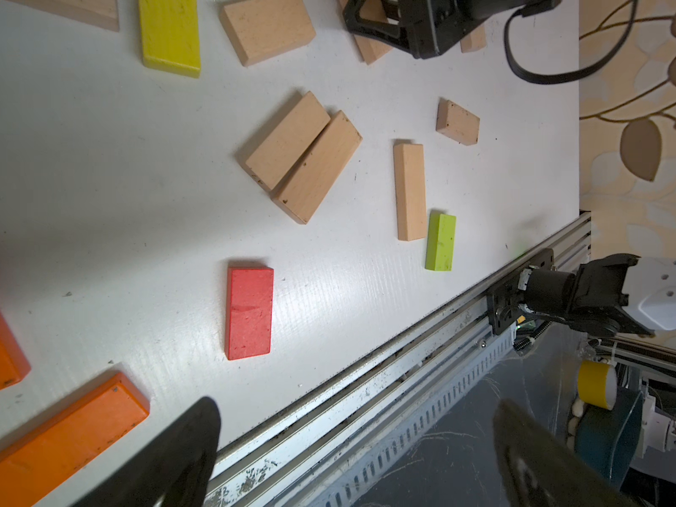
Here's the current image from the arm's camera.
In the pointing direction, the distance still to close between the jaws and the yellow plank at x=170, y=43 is 5.2 inches.
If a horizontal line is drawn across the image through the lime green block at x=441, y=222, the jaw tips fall below it.
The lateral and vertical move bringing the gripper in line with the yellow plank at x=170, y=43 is 4.2 inches left and 4.5 inches up.
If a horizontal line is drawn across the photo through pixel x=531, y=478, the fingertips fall above it.
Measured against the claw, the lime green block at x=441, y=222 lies right.
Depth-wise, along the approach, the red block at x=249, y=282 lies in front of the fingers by 4.1 inches.
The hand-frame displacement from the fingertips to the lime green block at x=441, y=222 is 3.7 inches right, 1.0 inches down and 8.9 inches forward.
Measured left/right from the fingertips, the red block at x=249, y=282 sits 2.9 inches left.
